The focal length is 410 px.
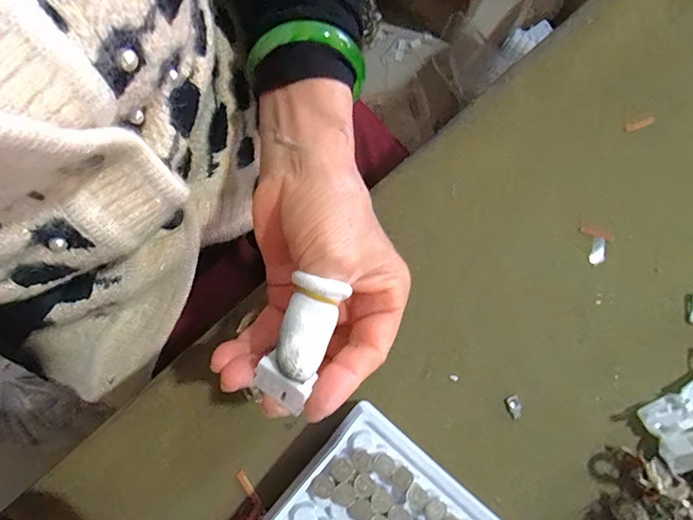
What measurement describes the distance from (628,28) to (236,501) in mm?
408

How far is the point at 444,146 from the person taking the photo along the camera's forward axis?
28.2 centimetres

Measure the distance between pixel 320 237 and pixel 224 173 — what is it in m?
0.139

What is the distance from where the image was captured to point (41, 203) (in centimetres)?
18.6

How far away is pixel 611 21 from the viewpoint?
30.3cm

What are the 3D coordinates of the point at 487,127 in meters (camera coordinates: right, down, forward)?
(0.097, -0.091, 0.286)

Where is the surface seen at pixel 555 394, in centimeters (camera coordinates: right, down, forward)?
(13.1, 8.4, 26.1)

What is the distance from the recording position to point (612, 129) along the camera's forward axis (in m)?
0.288

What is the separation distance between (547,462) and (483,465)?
4.0 cm

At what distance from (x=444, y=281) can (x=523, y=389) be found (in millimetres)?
82

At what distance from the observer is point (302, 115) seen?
0.224 metres

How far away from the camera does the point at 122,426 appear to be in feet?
0.823

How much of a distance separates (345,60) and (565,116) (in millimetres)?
160

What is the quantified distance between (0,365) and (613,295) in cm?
97.5

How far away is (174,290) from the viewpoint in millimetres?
302

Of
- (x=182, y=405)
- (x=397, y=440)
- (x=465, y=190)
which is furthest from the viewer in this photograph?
(x=465, y=190)

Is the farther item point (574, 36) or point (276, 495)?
point (574, 36)

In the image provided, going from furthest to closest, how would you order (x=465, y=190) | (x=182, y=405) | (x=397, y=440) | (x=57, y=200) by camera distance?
(x=465, y=190) → (x=182, y=405) → (x=397, y=440) → (x=57, y=200)

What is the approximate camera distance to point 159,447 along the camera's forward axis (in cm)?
24.9

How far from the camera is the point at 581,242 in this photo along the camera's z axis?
0.910 feet

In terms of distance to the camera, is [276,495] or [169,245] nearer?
[276,495]

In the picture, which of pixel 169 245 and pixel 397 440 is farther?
pixel 169 245

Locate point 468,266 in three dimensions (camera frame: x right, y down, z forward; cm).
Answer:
(8.0, 0.4, 27.2)
